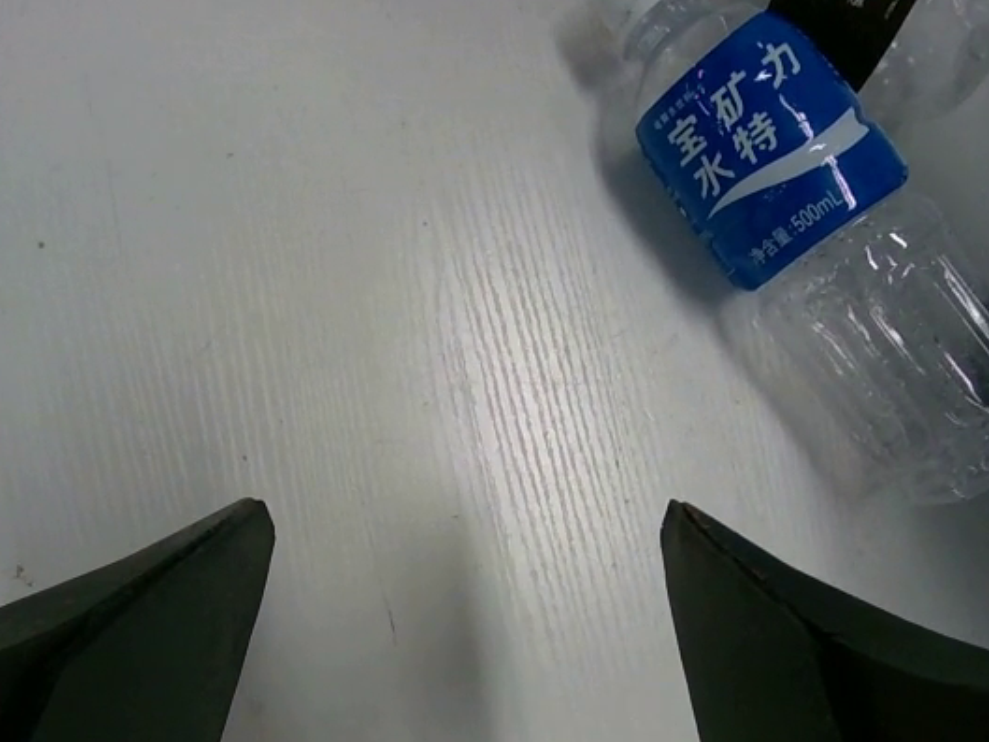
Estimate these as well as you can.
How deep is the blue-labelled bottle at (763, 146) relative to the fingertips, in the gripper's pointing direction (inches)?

5.0 inches

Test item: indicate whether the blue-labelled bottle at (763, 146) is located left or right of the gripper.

right

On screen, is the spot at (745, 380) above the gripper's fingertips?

yes

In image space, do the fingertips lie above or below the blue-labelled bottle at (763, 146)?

below

